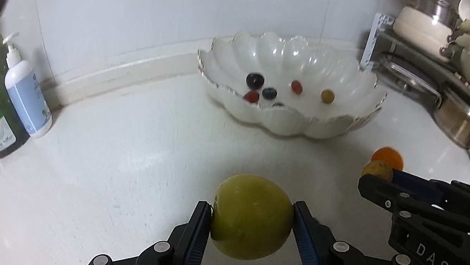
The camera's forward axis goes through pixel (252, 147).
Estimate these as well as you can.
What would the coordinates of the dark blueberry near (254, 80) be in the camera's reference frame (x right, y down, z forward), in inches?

[0.2, -4.3, 12.8]

